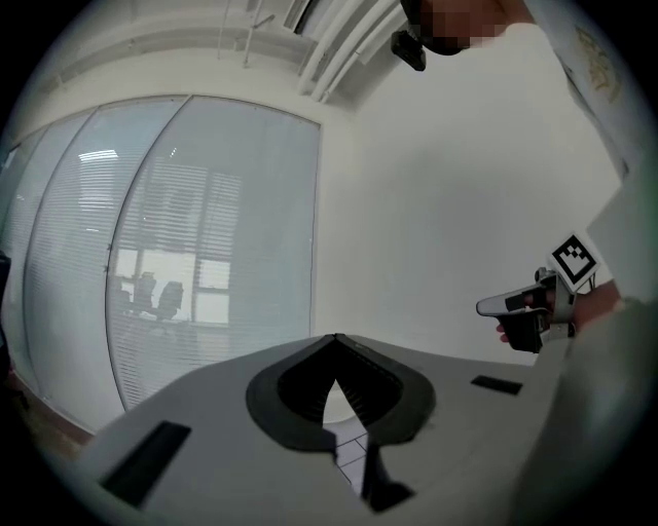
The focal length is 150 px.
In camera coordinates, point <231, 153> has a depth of 667 millimetres.
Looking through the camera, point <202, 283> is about 552 millimetres away.
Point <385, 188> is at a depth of 796 millimetres.
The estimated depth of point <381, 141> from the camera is 824 millimetres.
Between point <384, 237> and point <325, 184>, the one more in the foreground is point <384, 237>.
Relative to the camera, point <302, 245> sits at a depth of 799 millimetres.
